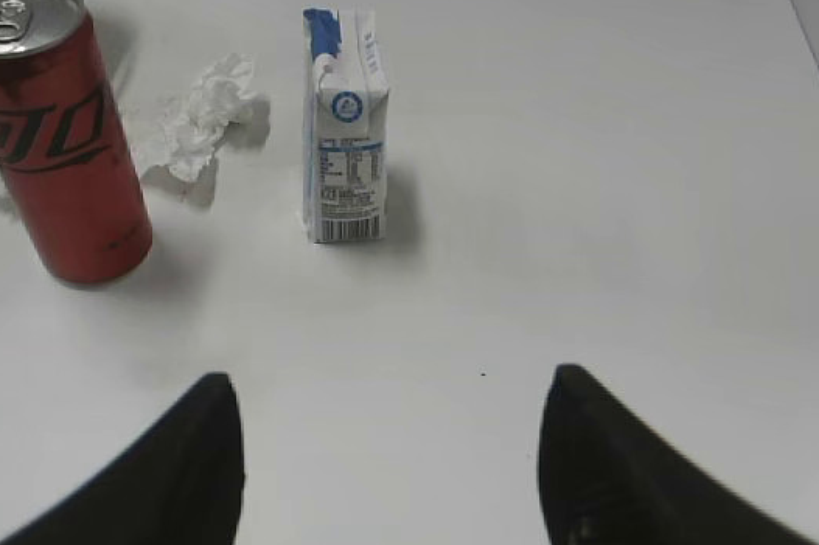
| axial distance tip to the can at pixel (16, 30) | 0.195m |
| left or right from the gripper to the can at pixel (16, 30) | left |
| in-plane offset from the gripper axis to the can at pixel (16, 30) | left 0.134m / up 0.038m |
